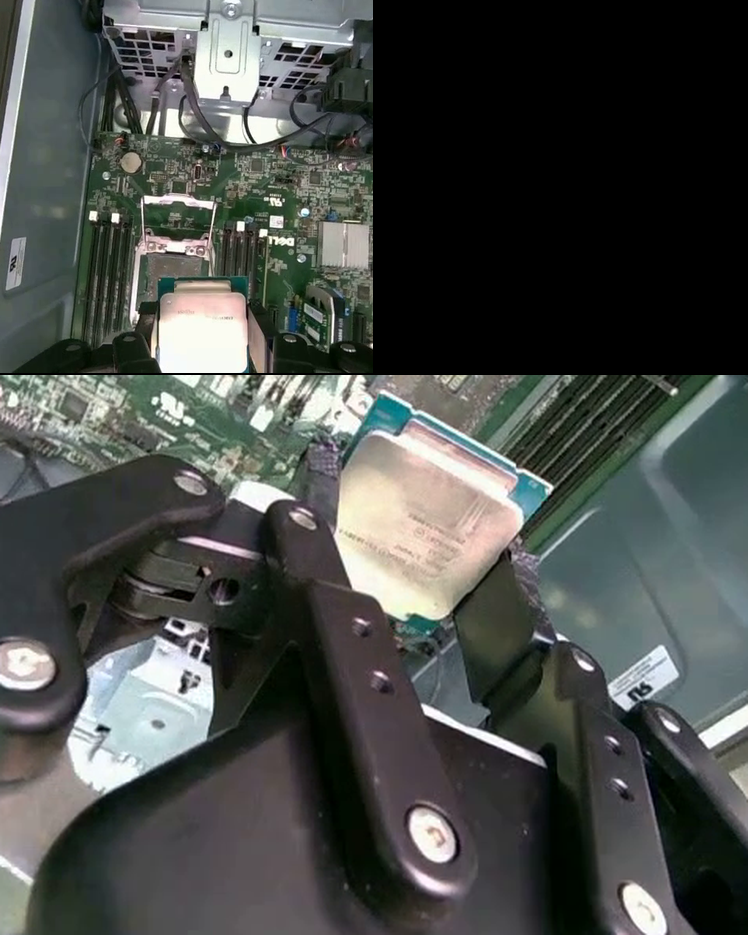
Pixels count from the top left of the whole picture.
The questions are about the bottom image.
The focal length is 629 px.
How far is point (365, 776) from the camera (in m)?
0.064
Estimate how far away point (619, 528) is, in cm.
27.0
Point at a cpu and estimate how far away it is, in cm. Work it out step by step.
Pixel: (436, 522)
Endpoints: (339, 472), (491, 562)
Size in the image = √((491 − 339)² + (562 − 472)²) = 177 px
True size ≈ 4.2 cm
Distance from the camera = focal length × true size / size in the image = 629 × 4.2 / 177 = 14.9 cm
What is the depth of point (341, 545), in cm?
14.9
